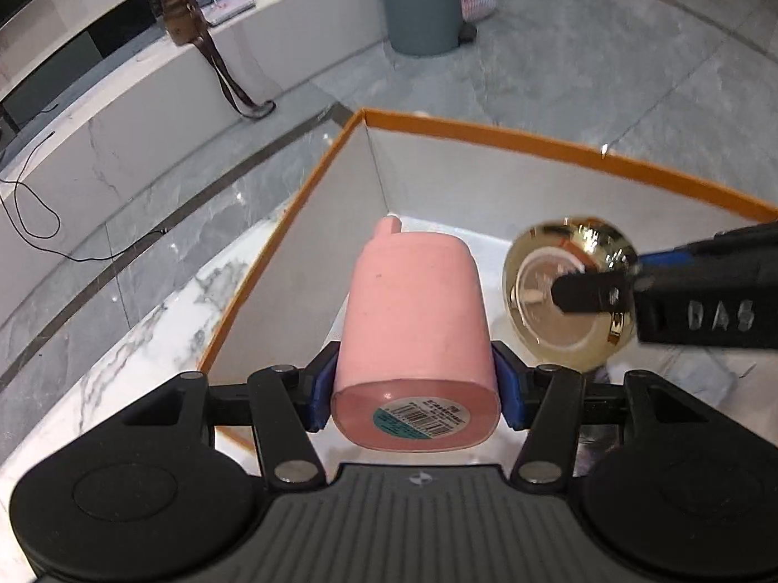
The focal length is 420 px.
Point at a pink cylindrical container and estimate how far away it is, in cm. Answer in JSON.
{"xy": [416, 326], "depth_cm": 11.9}
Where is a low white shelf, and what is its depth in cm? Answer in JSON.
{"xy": [140, 103], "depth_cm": 88.3}
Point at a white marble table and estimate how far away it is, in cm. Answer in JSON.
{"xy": [140, 342], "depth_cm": 30.9}
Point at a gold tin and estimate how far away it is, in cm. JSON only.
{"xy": [528, 322], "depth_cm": 20.4}
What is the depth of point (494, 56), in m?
1.189
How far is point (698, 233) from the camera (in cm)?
23.2
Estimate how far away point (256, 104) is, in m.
1.145
